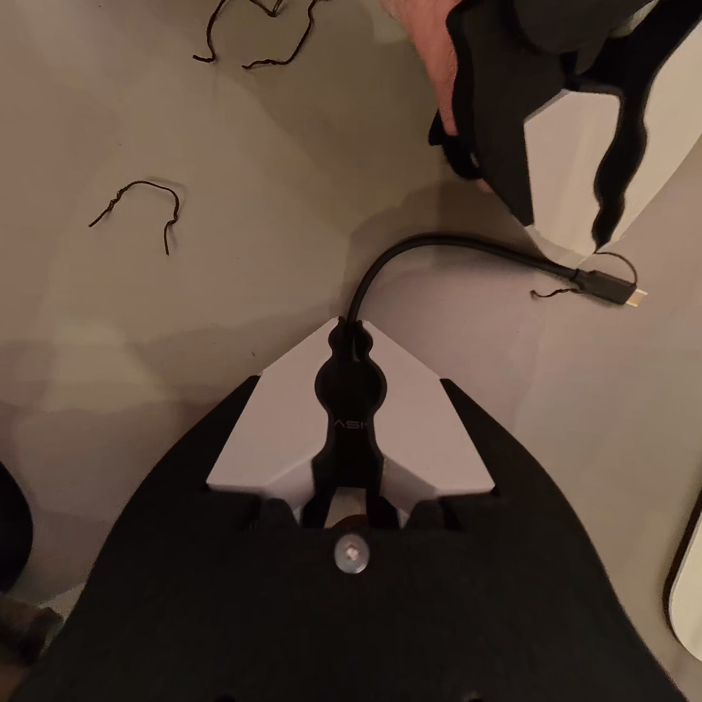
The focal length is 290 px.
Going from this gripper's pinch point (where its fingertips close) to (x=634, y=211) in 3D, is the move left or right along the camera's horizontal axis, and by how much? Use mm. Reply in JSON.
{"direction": "right", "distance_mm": 117}

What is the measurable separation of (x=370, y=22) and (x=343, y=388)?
0.193m

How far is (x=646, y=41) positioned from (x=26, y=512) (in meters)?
0.314

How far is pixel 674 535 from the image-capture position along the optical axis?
15.3cm

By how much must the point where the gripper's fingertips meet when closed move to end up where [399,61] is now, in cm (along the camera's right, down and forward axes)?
(2.5, -13.8, 0.3)

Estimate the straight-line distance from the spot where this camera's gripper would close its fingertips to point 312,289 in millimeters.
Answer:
27

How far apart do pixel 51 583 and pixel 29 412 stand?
0.293 ft

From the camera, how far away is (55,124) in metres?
0.155

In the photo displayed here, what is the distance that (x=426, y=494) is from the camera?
64mm

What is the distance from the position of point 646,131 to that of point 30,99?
279 millimetres

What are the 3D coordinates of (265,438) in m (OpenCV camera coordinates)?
(-0.022, 0.022, 0.074)

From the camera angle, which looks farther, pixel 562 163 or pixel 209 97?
pixel 209 97

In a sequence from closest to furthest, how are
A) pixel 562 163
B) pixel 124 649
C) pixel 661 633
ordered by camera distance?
pixel 124 649
pixel 562 163
pixel 661 633

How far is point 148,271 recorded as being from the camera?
0.509 feet

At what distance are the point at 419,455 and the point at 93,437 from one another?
17.4 cm

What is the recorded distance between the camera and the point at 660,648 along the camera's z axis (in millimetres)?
152

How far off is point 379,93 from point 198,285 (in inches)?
5.49

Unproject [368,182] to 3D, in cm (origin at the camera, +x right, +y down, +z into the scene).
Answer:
(0.9, -8.9, 15.5)

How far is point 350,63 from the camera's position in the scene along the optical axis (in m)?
0.156

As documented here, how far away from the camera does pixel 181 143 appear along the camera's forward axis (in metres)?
0.156

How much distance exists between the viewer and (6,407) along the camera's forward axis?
15.4cm

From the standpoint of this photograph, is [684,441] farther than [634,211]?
Yes

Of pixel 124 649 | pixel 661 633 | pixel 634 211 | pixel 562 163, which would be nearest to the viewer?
pixel 124 649

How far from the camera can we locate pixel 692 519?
153 mm

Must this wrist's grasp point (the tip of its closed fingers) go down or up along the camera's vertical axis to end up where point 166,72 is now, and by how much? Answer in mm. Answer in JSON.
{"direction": "up", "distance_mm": 132}

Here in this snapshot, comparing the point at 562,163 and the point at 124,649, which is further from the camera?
the point at 562,163

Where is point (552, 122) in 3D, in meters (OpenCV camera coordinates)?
(0.060, -0.069, 0.089)
